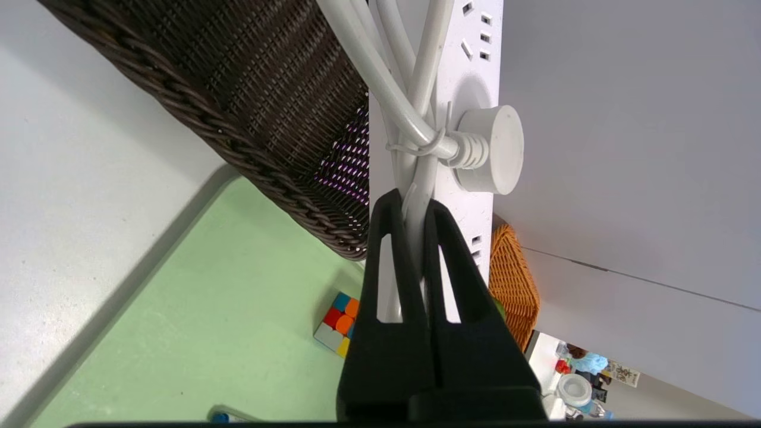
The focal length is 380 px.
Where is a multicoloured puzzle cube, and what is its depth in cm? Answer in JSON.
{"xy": [334, 333], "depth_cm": 39.3}
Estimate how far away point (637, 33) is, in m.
0.24
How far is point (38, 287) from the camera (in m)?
0.23
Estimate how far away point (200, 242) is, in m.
0.30
